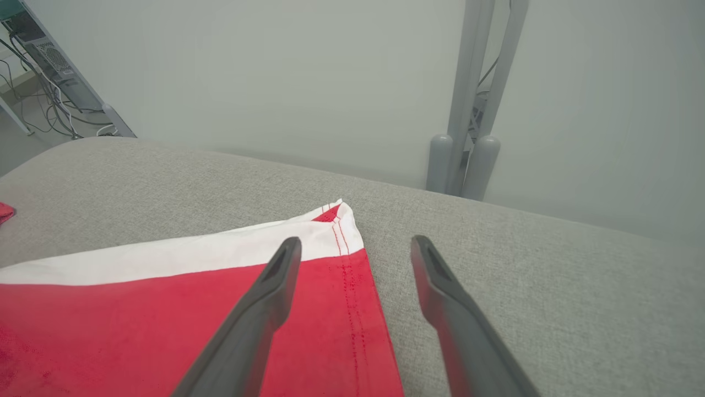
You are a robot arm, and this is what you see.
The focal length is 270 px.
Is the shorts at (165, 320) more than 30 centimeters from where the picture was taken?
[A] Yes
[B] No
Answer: B
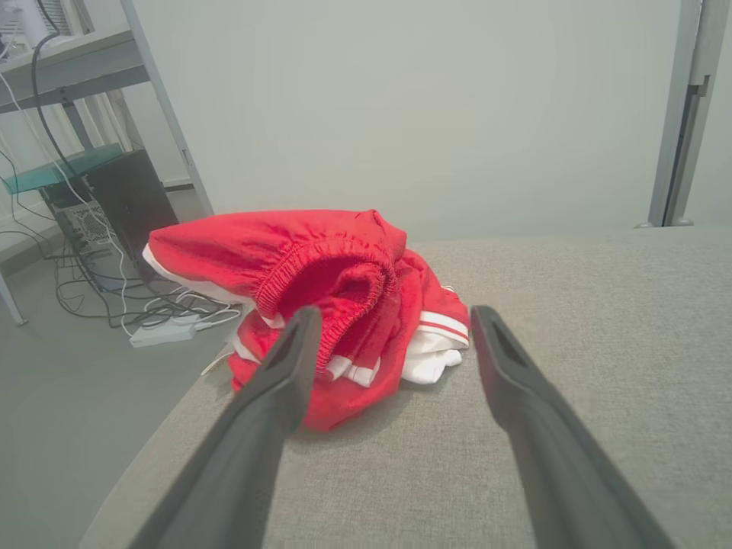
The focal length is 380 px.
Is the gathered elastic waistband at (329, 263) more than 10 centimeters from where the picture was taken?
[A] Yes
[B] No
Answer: A
